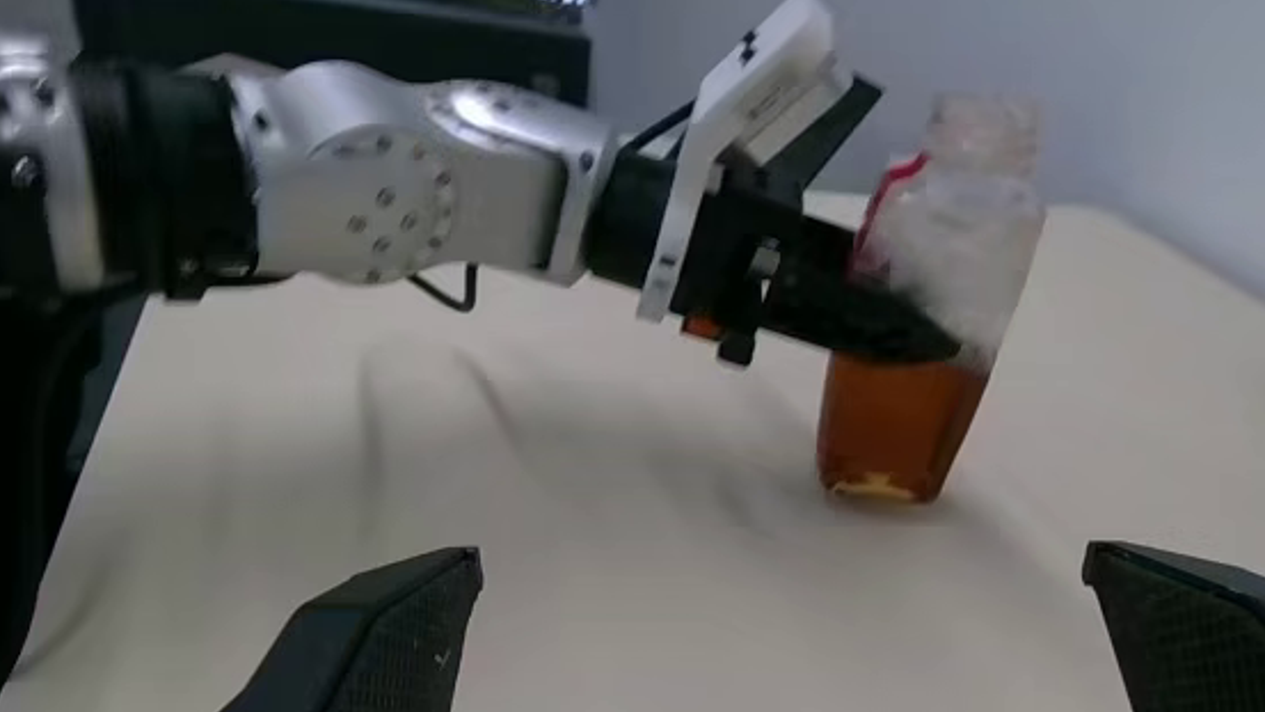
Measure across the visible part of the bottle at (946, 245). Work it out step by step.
Actual size ≈ 16.4 cm
Edges: (869, 498), (992, 100)
Size in pixels = sqrt((992 - 869)^2 + (498 - 100)^2) = 417 px
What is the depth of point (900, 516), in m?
0.393
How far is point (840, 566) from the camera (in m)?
0.358
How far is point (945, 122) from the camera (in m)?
0.318
